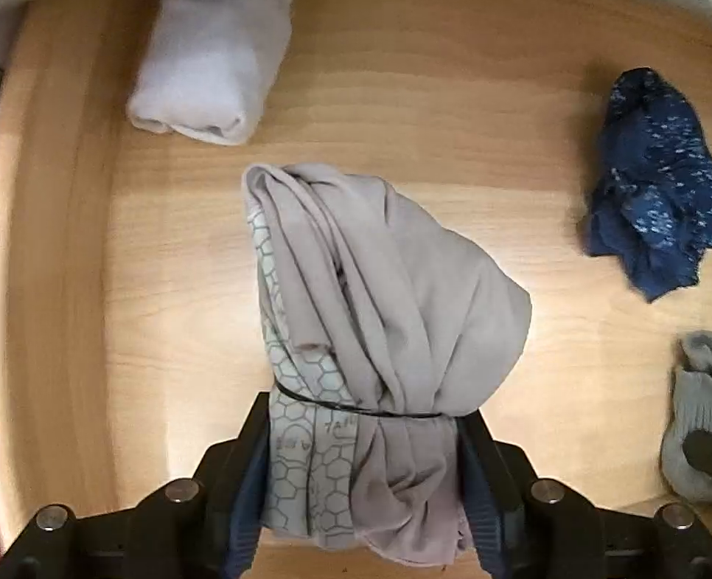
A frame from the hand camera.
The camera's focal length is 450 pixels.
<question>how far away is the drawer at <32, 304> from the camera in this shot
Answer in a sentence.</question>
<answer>The camera sees the drawer at <32, 304> at a depth of 12 cm.</answer>
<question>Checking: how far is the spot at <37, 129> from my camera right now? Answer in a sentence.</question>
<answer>Along the camera's viewing axis, the spot at <37, 129> is 12 cm out.</answer>
